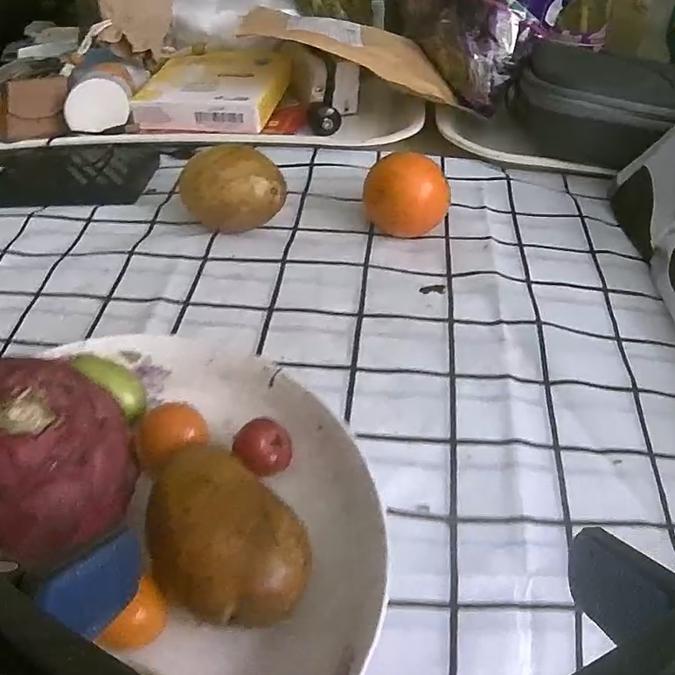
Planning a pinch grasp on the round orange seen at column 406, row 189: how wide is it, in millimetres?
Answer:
~50 millimetres
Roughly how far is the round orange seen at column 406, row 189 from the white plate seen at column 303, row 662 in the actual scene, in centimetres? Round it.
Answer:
~26 centimetres
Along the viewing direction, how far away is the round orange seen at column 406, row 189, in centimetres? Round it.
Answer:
~36 centimetres
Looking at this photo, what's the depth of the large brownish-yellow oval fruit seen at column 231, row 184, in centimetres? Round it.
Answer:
~36 centimetres
